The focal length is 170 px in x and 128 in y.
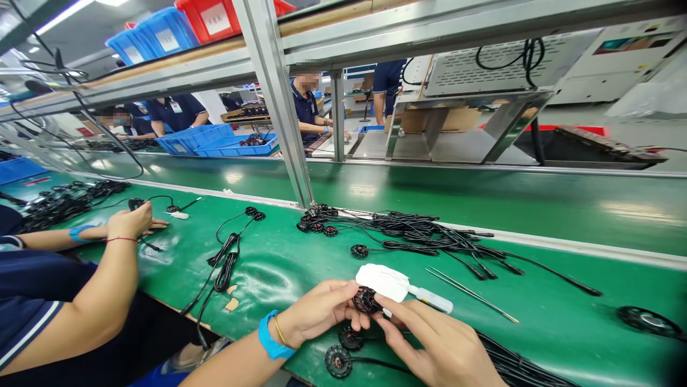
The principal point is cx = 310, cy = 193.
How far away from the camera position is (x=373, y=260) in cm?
38.6

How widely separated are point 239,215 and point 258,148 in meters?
0.692

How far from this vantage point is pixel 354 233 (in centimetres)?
45.3

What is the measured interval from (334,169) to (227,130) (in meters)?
1.151

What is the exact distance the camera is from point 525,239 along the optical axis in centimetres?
38.6

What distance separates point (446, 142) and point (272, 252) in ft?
3.833

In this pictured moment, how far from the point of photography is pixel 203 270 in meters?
0.417

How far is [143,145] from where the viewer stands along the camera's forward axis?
5.692ft

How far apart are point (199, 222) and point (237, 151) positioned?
72.6 centimetres

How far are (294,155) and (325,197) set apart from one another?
0.302m

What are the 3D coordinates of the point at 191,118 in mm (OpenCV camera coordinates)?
(-1059, -887, 1505)

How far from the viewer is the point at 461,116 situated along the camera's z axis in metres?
1.023

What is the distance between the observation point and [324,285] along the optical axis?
0.269m

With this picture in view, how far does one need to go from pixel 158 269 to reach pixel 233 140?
133.5cm

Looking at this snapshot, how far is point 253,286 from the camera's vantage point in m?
0.362

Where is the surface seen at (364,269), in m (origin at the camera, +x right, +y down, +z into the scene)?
(0.115, 0.211, 0.354)

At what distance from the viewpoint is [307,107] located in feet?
4.107

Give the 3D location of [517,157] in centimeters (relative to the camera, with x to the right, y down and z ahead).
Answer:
(86.0, -19.8, 69.5)
